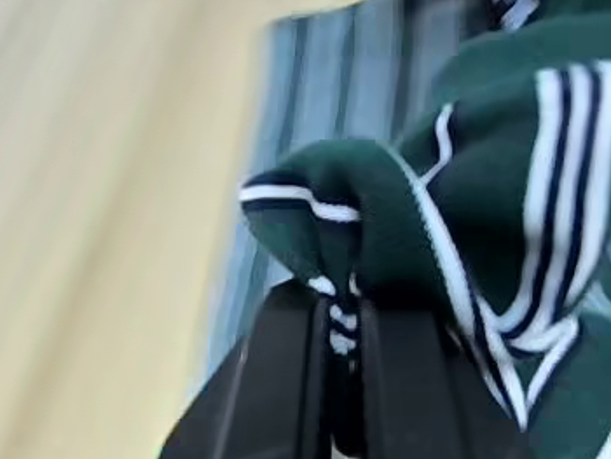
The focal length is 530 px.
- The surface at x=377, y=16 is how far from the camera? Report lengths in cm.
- ~30.8 cm.
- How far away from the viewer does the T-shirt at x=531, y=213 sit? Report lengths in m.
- ~0.077 m.
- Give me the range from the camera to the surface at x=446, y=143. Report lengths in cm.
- ~9.3 cm.
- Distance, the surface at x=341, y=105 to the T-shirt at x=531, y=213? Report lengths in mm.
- ~227 mm.
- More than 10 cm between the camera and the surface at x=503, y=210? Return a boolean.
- False
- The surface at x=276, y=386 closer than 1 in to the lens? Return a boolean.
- False
